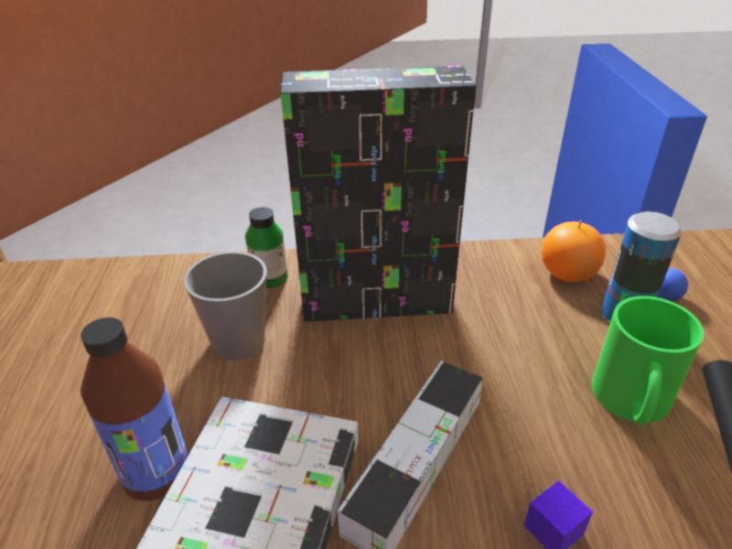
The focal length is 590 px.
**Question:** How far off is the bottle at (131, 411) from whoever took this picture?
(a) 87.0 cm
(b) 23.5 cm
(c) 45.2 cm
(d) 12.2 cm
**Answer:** (c)

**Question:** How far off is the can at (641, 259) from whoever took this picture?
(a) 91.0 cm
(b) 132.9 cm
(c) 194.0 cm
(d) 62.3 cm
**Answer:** (d)

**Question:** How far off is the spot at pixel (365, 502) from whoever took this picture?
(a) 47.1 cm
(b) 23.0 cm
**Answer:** (a)

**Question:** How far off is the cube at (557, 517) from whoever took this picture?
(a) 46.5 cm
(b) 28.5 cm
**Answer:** (a)

